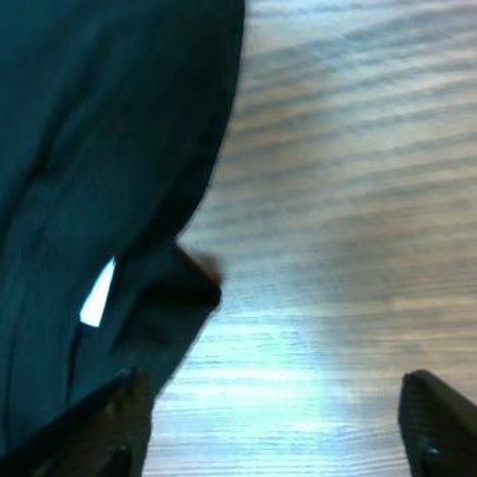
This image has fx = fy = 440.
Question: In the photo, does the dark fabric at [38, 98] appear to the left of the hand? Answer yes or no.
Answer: Yes

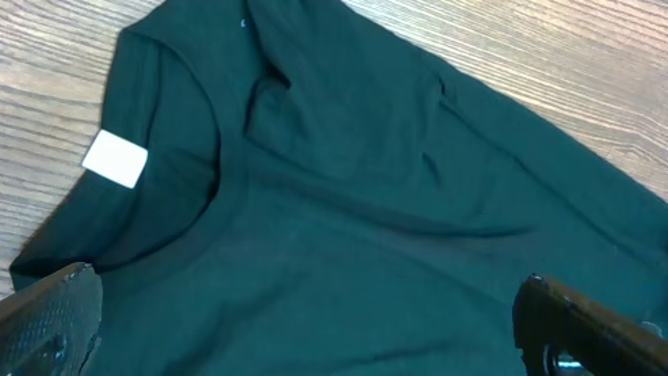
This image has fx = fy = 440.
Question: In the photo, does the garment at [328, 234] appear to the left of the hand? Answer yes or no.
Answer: No

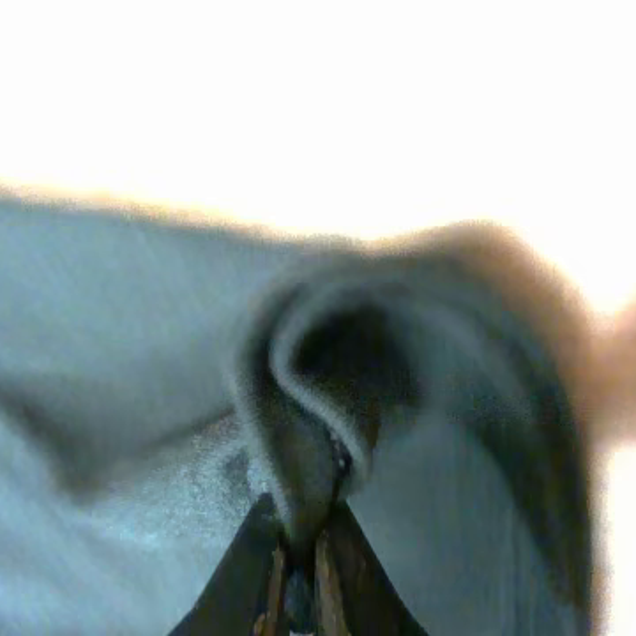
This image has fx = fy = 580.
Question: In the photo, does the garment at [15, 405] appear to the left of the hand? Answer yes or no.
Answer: Yes

